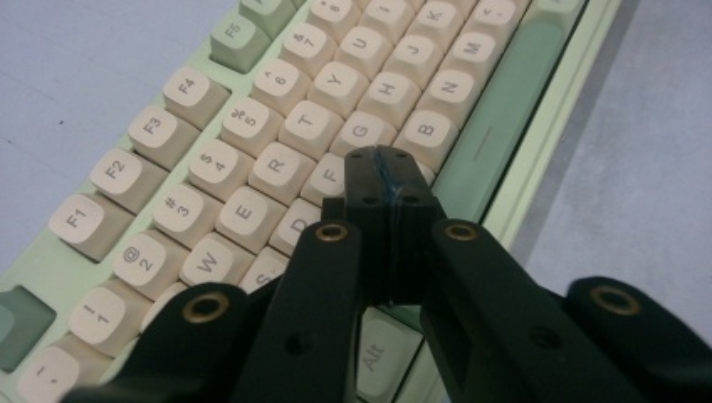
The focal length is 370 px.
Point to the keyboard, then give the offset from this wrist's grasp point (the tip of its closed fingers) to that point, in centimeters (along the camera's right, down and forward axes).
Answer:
(252,126), offset (-4.0, -2.1, 1.7)

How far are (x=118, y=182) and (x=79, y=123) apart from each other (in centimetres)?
9.8

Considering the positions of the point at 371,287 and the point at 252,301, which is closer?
the point at 252,301

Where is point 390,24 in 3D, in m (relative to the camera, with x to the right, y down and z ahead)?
(0.013, -0.067, 0.138)

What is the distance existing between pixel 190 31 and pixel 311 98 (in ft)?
0.387

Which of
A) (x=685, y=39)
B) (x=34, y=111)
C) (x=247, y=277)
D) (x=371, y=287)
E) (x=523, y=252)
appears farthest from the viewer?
(x=34, y=111)

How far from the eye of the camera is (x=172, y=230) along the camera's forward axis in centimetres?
11.3

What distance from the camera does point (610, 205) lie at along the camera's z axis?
0.425ft

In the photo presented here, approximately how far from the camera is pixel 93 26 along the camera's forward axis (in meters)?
0.216

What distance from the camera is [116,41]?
0.207 meters

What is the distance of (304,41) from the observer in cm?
13.6

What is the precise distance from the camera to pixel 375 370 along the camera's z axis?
0.095 meters

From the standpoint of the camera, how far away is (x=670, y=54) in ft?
0.489

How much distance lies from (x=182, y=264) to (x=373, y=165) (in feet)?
0.223

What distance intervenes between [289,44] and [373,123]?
0.046 meters

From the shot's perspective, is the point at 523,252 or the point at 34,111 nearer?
the point at 523,252

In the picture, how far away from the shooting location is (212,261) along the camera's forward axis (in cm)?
11.1

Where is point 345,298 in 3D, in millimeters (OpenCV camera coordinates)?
(-2, 16, 60)
